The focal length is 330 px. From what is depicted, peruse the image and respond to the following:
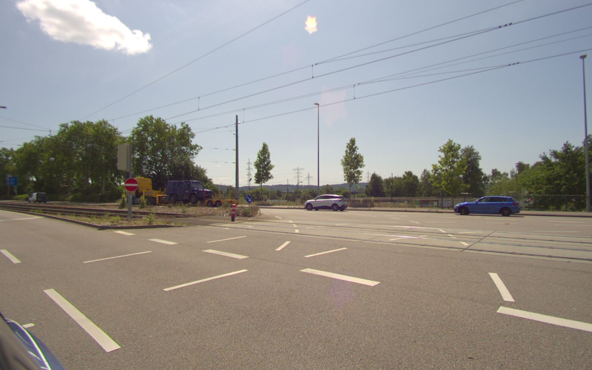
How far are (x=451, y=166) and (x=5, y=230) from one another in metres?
33.8

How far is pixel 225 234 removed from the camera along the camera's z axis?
11244 mm

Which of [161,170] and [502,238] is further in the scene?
[161,170]

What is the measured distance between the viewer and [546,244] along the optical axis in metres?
8.56

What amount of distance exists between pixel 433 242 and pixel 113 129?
244ft

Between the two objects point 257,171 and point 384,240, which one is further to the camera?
point 257,171

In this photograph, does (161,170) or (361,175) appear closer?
(361,175)

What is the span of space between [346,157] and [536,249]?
30.9 metres

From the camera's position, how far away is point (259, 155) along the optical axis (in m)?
45.0

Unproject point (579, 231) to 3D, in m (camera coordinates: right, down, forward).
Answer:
(10.46, 1.66, 12.12)

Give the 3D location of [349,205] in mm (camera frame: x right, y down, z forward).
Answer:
(4877, 1821, 29957)

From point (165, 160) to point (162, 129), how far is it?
5274mm

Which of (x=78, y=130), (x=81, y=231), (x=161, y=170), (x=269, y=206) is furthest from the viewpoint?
(x=78, y=130)

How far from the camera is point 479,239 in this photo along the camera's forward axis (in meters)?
9.54

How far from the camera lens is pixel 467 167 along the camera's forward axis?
33061mm

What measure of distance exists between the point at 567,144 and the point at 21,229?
59.7 m

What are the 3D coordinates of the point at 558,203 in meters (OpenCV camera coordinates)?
(38.33, 2.57, 48.00)

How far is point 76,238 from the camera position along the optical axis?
1110 cm

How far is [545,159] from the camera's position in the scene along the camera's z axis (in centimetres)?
5056

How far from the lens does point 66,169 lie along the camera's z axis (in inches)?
2816

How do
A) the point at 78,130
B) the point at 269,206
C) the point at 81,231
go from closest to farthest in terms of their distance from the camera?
the point at 81,231 < the point at 269,206 < the point at 78,130

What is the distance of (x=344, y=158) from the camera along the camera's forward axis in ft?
127

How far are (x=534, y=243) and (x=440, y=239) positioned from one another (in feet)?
7.57
